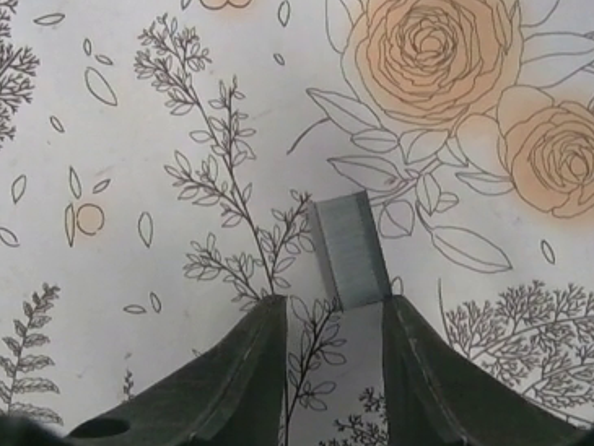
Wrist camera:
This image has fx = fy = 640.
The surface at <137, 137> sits 15.8cm from the camera.
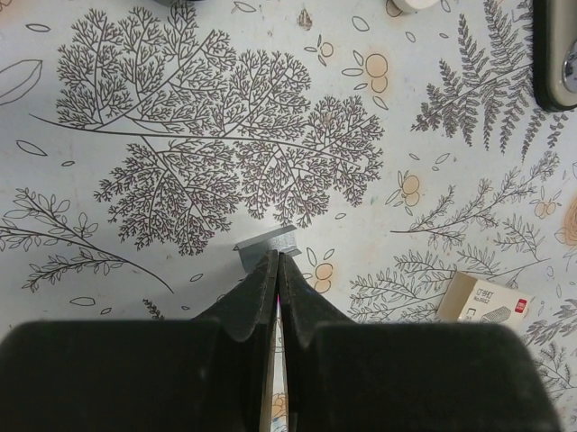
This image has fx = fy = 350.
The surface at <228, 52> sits 12.8cm from the camera.
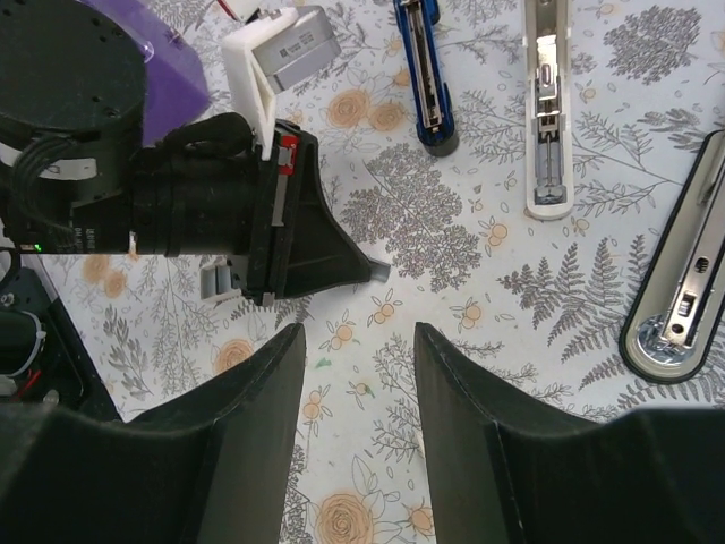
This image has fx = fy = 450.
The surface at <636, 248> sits 27.2cm from the camera.
